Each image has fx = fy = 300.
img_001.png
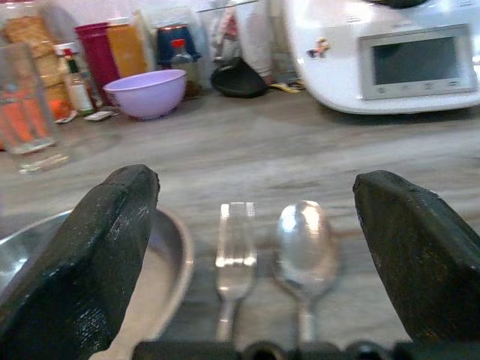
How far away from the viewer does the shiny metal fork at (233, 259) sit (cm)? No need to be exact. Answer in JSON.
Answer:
{"answer_cm": 20}
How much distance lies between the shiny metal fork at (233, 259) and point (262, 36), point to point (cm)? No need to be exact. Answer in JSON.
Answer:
{"answer_cm": 49}
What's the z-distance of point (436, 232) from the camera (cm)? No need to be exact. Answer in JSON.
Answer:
{"answer_cm": 6}
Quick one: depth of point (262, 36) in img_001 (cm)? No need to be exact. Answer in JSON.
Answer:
{"answer_cm": 58}
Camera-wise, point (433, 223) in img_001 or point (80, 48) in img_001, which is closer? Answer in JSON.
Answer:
{"answer": "point (433, 223) in img_001"}
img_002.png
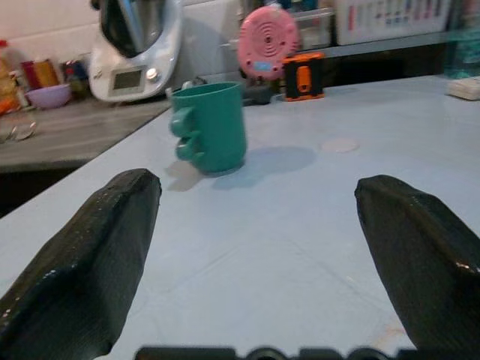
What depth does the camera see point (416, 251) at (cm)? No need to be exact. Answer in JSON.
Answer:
{"answer_cm": 7}
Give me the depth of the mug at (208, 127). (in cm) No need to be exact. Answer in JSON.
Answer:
{"answer_cm": 32}
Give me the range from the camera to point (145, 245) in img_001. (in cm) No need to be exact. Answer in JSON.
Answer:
{"answer_cm": 9}
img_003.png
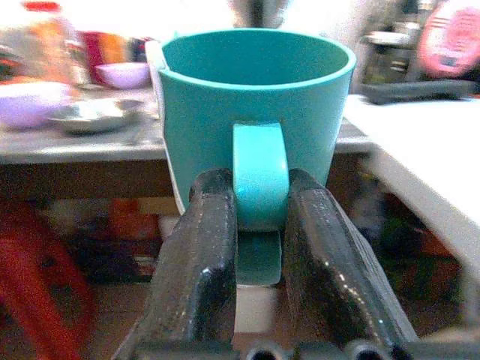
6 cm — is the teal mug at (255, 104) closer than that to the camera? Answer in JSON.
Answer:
{"answer": false}
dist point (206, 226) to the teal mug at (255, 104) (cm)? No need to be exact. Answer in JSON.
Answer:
{"answer_cm": 4}
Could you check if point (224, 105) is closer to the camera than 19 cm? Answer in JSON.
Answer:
{"answer": true}
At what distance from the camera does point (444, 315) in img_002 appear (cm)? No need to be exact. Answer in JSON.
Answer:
{"answer_cm": 6}
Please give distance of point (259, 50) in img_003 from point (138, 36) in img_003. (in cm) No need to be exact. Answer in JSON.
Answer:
{"answer_cm": 98}
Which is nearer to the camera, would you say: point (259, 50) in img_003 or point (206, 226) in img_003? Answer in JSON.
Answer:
{"answer": "point (206, 226) in img_003"}
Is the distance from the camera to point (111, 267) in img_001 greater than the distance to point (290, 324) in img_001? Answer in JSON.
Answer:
{"answer": false}
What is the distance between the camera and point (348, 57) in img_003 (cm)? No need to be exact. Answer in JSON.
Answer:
{"answer_cm": 11}
